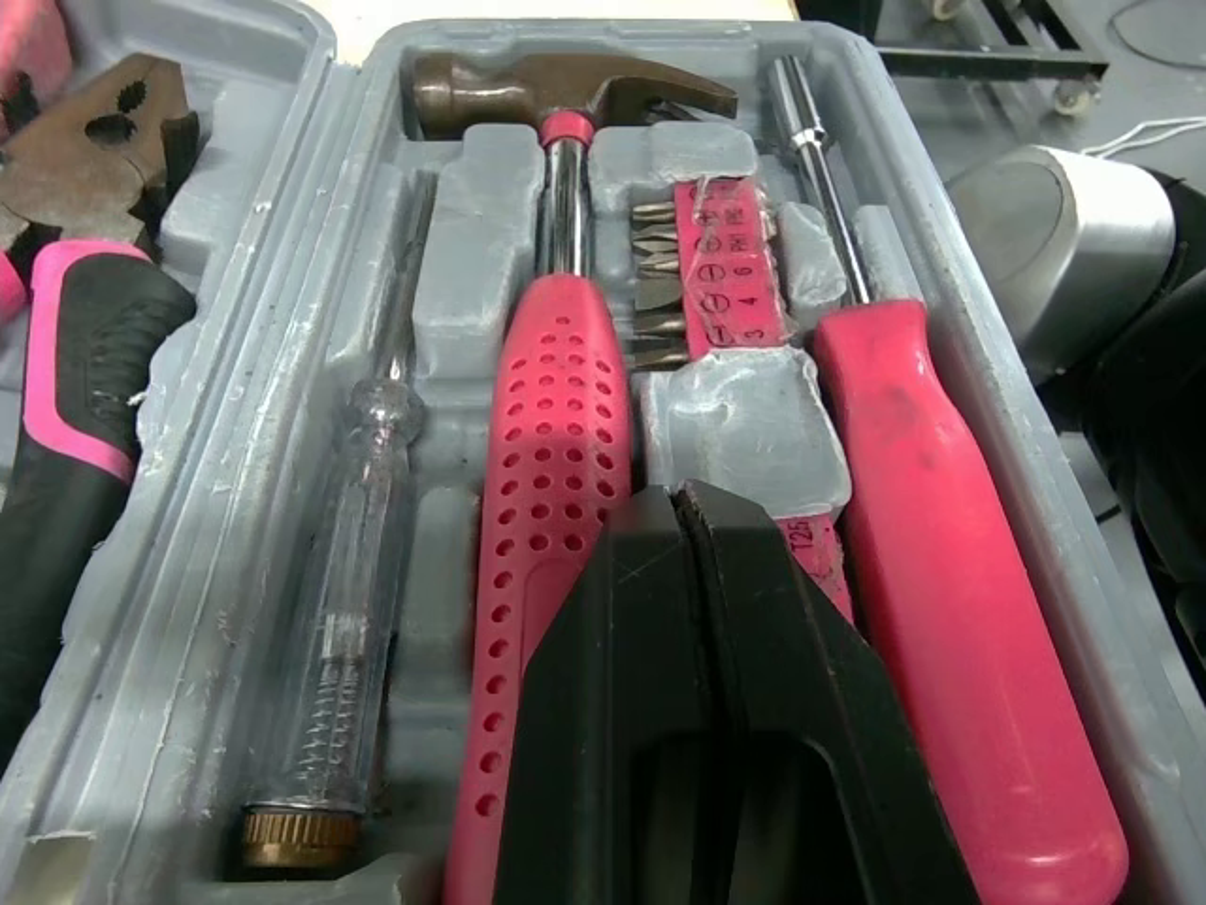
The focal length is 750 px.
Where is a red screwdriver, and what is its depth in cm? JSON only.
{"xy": [948, 604], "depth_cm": 9.1}
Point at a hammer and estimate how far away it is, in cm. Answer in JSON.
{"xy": [558, 460], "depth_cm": 10.2}
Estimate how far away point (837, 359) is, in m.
0.118
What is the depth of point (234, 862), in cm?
7.8
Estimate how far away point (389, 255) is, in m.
0.125
